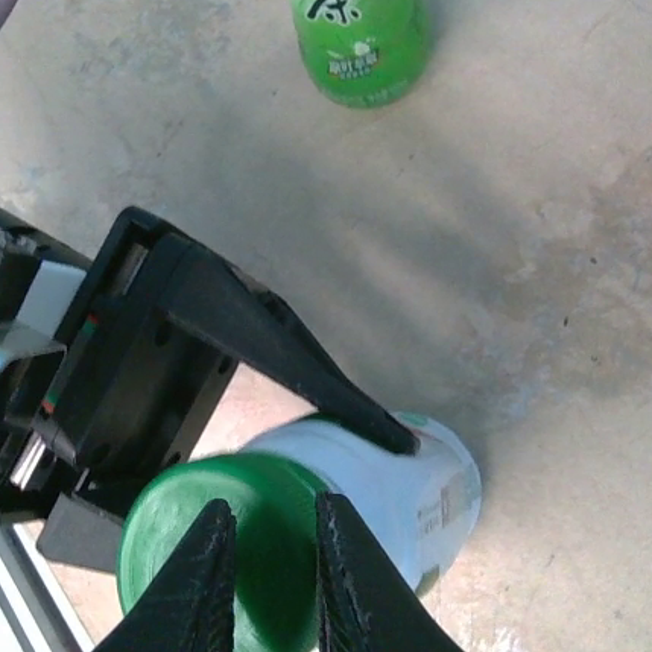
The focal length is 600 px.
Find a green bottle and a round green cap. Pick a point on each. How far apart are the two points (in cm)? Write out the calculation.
Green bottle: pixel (360, 14), depth ≈ 26.1 cm
Round green cap: pixel (269, 490), depth ≈ 10.0 cm
Gap in the image plane ≈ 17.0 cm
Depth gap = 26.1 − 10.0 = 16.1 cm
Total distance = √(gap in the image plane² + depth gap²) = √(17.0² + 16.1²) = 23.4 cm
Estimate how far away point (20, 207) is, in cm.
41.4
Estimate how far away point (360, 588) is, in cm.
6.4
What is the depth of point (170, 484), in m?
0.106
